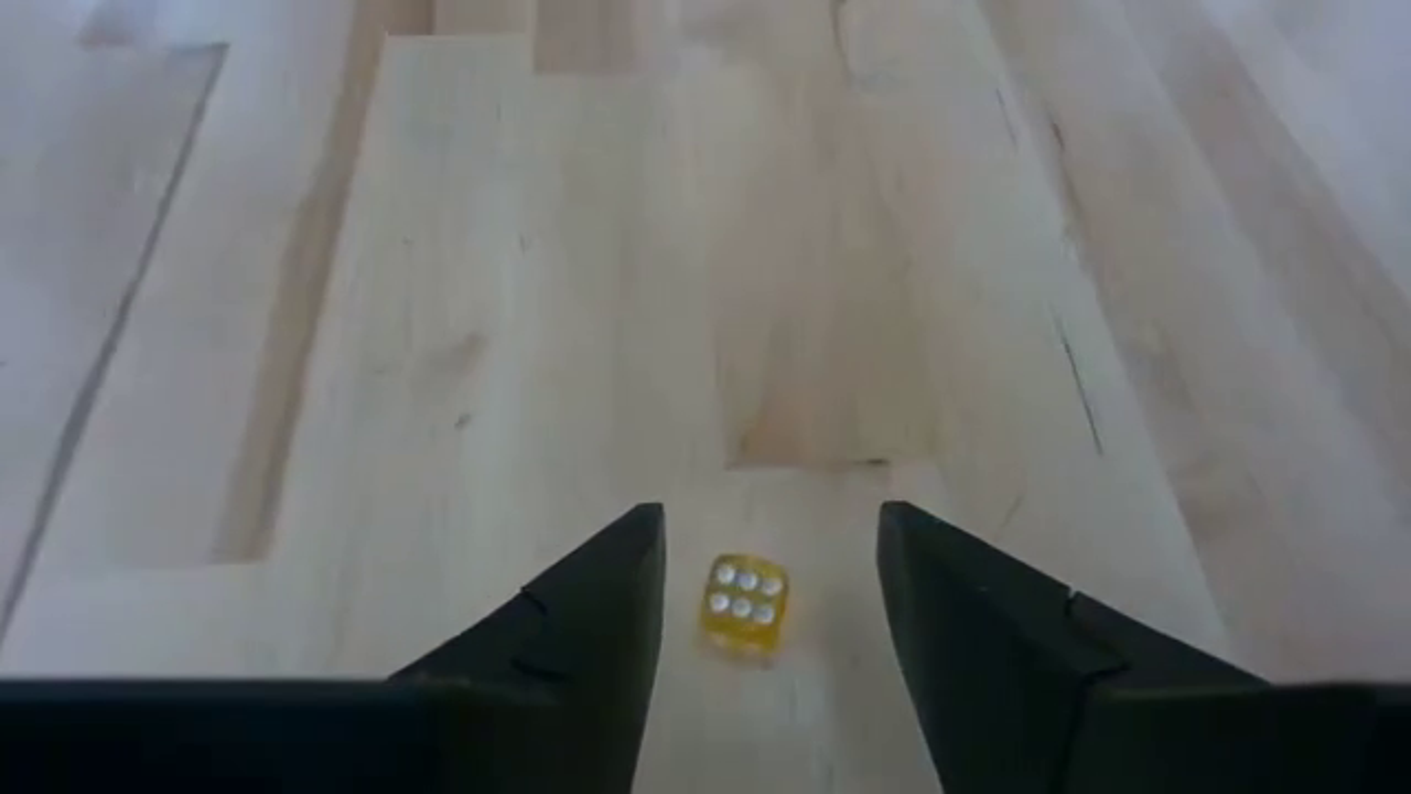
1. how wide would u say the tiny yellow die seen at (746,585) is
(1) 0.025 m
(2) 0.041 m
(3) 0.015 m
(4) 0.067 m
(3) 0.015 m
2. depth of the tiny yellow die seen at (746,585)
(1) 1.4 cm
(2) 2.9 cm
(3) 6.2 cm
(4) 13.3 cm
(4) 13.3 cm
